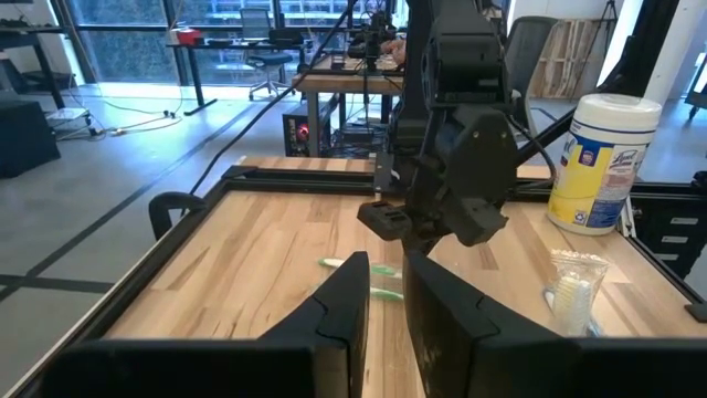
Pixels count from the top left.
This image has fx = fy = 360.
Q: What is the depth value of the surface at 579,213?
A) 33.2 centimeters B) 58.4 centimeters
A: B
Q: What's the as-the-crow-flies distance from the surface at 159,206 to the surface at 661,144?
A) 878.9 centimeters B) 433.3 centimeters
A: B
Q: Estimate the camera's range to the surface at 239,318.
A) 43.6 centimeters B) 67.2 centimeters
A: A
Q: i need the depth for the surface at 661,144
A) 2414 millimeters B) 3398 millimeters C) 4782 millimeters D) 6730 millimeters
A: B
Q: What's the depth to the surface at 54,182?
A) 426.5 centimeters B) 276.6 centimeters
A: B
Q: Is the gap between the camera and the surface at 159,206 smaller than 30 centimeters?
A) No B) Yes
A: A
